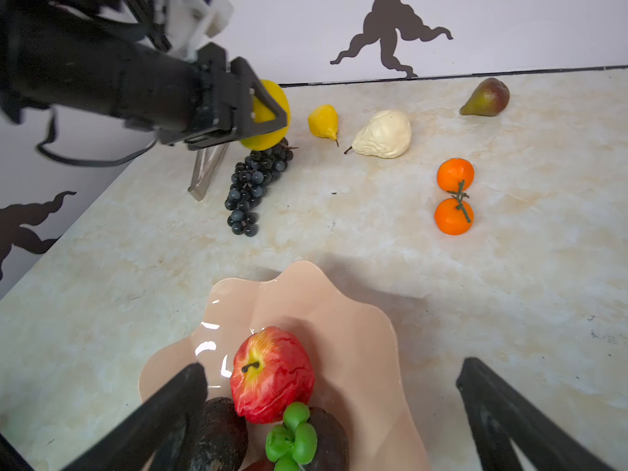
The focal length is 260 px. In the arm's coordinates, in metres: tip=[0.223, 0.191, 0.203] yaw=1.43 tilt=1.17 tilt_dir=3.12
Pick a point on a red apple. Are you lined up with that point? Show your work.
Red apple: pixel (273, 373)
Where the gripper would land if lowered straight down: (381, 417)
Gap right in the picture ≈ -0.078 m
Gap up in the picture ≈ 0.026 m
Picture right, in the arm's axes = (cos(yaw), sin(yaw)) = (cos(1.43), sin(1.43)) = (0.140, 0.990)
Picture up, in the arm's axes = (-sin(yaw), cos(yaw)) = (-0.990, 0.140)
Move = gap right × picture right + gap up × picture up = -0.078 × (0.140, 0.990) + 0.026 × (-0.990, 0.140) = (-0.037, -0.074) m
New position = tip + move = (0.223, 0.191) + (-0.037, -0.074) = (0.186, 0.117) m
Distance to move = √((-0.037)² + (-0.074)²) = 0.083 m
Lined up (within 0.02 m)? 0.083 ≥ 0.02, so no
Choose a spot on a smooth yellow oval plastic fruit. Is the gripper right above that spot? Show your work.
Smooth yellow oval plastic fruit: pixel (323, 118)
Where the gripper would land if lowered straight down: (381, 417)
Gap right in the picture ≈ -0.045 m
Gap up in the picture ≈ 0.396 m
Picture right, in the arm's axes = (cos(yaw), sin(yaw)) = (cos(1.43), sin(1.43)) = (0.140, 0.990)
Picture up, in the arm's axes = (-sin(yaw), cos(yaw)) = (-0.990, 0.140)
Move = gap right × picture right + gap up × picture up = -0.045 × (0.140, 0.990) + 0.396 × (-0.990, 0.140) = (-0.398, 0.011) m
New position = tip + move = (0.223, 0.191) + (-0.398, 0.011) = (-0.175, 0.202) m
Distance to move = √((-0.398)² + 0.011²) = 0.398 m
Lined up (within 0.02 m)? 0.398 ≥ 0.02, so no
